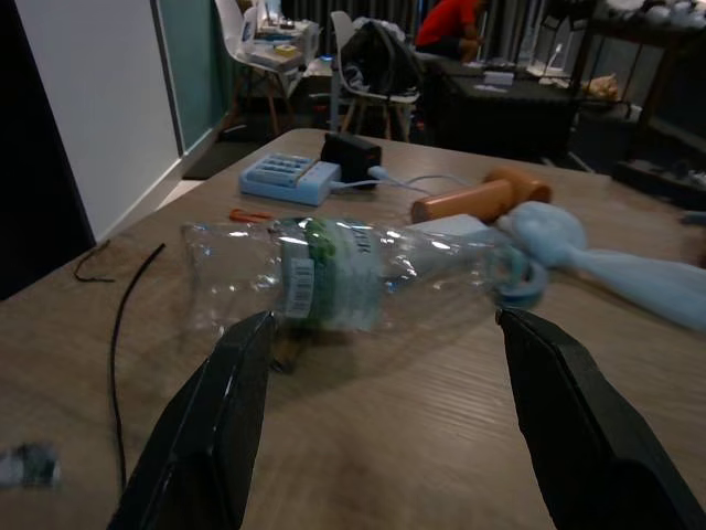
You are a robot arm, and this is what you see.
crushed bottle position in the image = 342,275
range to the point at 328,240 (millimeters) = 222
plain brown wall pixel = not in frame
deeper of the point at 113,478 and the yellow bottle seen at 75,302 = no yellow bottle visible
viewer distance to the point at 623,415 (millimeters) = 70
